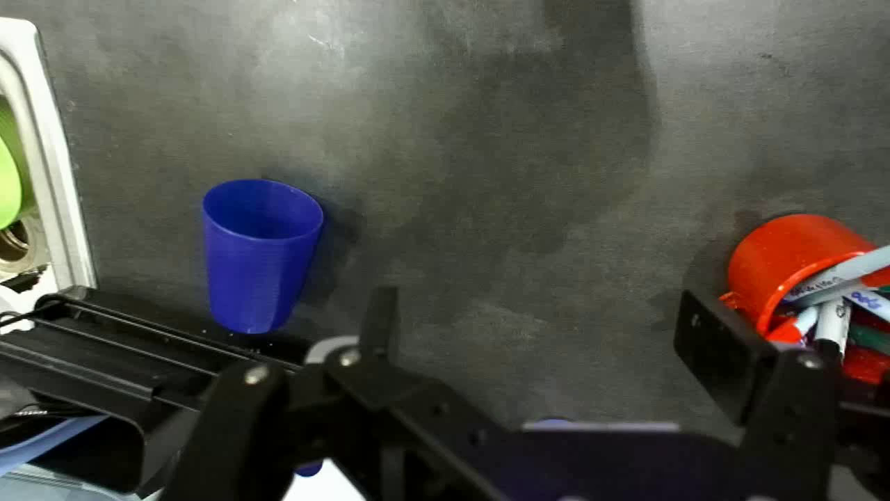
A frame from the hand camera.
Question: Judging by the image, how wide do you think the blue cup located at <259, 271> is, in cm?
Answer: About 7.5 cm.

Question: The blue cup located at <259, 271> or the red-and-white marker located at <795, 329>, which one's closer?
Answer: The red-and-white marker.

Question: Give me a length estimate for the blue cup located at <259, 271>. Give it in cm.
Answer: About 12.2 cm.

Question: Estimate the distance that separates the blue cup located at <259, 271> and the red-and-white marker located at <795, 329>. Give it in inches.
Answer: About 13.4 in.

